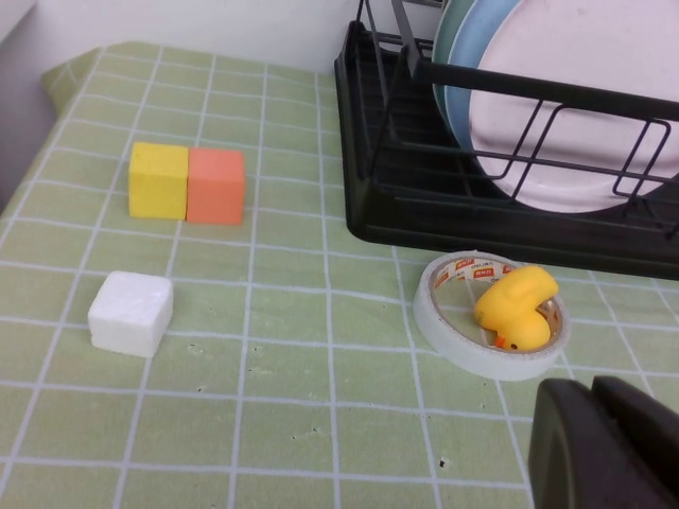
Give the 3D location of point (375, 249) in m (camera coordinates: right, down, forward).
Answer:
(0.027, -0.010, 0.445)

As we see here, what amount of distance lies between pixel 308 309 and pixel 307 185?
137 mm

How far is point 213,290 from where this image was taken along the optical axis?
1.271 ft

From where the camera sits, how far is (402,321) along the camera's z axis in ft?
1.294

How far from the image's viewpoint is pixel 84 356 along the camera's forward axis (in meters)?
0.334

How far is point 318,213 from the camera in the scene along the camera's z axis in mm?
467

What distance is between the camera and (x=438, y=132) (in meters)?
0.561

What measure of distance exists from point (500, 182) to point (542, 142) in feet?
0.153

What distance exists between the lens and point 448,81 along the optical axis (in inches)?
15.41

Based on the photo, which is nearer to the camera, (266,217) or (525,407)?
(525,407)

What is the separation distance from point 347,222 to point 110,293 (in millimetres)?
184

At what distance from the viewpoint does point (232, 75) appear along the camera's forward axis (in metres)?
0.614

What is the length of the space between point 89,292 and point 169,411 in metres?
0.096

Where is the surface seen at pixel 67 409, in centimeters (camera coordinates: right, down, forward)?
(-12.8, 7.0, 30.9)

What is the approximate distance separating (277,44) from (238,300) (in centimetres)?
35.5

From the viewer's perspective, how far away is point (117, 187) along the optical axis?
448 mm

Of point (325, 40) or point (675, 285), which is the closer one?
point (675, 285)

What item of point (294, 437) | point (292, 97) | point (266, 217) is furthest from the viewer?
point (292, 97)

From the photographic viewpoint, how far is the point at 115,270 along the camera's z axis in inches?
15.19

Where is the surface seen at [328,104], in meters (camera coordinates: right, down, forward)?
(-0.007, -0.150, 0.604)

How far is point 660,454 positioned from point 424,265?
0.355m

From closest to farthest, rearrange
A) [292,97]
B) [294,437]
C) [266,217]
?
[294,437], [266,217], [292,97]

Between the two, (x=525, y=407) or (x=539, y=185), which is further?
(x=539, y=185)
